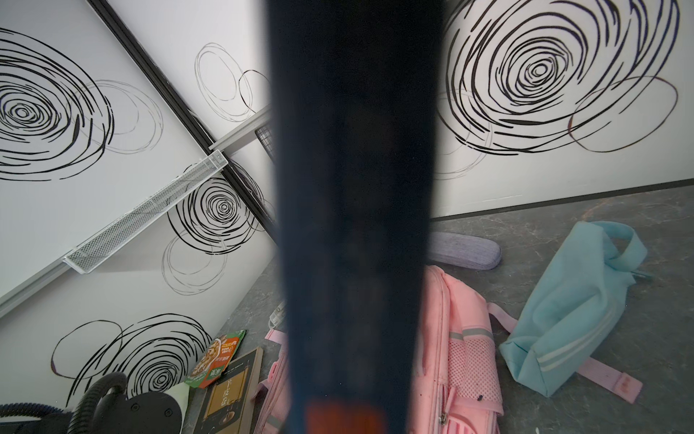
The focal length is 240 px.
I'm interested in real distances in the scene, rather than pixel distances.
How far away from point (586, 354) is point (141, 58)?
115.7 centimetres

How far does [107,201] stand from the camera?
2.108 ft

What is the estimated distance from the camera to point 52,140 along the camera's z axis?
58.3 centimetres

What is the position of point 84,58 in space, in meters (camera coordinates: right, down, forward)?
(-0.684, -0.394, 0.649)

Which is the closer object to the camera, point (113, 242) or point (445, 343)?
point (445, 343)

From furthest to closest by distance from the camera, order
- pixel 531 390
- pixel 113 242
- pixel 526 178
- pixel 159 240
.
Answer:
pixel 159 240 > pixel 113 242 > pixel 526 178 > pixel 531 390

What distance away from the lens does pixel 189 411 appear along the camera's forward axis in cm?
8.0

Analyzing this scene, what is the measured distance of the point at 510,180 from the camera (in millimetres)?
537

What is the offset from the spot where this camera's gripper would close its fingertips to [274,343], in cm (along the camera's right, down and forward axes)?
(-15.5, 24.0, 49.5)

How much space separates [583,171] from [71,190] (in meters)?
1.138

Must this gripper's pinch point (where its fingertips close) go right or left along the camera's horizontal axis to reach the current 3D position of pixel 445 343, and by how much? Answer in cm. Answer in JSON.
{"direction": "right", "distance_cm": 15.3}

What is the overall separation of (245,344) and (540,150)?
0.799 m

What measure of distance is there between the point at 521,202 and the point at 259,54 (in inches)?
27.96

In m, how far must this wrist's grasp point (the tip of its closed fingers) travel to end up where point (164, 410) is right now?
0.054

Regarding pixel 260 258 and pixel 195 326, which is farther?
pixel 260 258

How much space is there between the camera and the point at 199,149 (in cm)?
85.0

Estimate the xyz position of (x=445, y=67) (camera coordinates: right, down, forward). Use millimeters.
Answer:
(208, -270, 474)

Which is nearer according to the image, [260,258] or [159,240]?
[159,240]

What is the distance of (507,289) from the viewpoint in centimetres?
40.7

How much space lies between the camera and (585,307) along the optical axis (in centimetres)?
26.6

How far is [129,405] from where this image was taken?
7.85 inches

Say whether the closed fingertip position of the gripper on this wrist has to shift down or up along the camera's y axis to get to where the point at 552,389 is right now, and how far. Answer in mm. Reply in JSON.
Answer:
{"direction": "down", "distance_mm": 138}

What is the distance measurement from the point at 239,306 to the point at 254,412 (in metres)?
0.362

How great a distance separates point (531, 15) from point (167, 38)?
2.848ft

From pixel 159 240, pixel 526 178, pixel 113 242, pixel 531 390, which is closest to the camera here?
pixel 531 390

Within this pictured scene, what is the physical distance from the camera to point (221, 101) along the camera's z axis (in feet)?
2.460

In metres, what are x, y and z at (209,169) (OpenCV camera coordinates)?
(-0.437, -0.143, 0.815)
